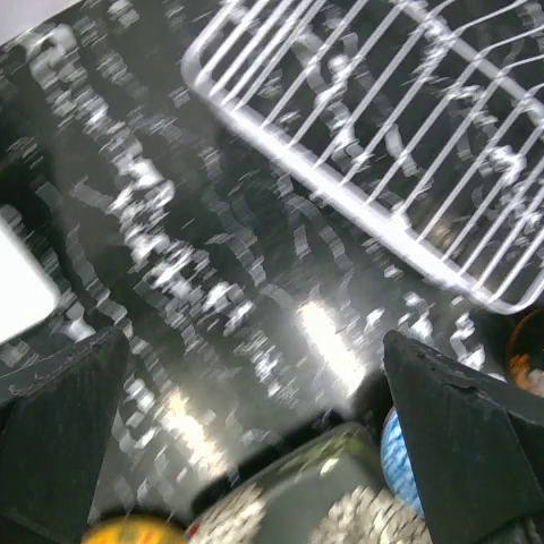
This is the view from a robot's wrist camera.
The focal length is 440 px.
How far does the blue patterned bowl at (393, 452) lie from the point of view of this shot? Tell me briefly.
The depth is 36.7 cm.
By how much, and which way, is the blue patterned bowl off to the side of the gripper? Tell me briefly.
Should be 11.0 cm to the right.
